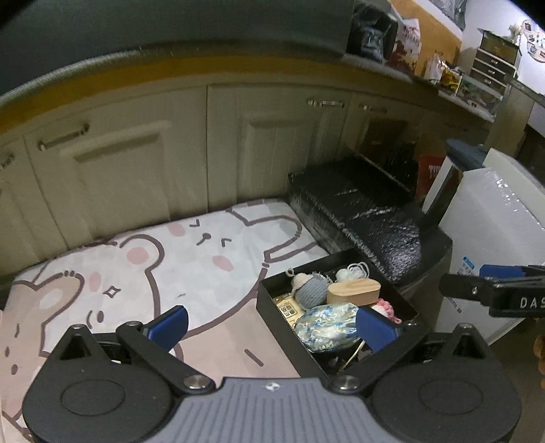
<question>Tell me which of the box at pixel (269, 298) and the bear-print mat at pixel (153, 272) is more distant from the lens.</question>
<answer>the bear-print mat</answer>
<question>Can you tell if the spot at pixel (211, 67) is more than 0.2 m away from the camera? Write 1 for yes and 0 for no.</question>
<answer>1</answer>
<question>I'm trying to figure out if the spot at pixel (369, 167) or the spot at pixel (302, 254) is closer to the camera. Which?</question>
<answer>the spot at pixel (302, 254)</answer>
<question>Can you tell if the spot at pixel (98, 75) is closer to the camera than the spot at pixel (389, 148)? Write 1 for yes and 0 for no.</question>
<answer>1</answer>
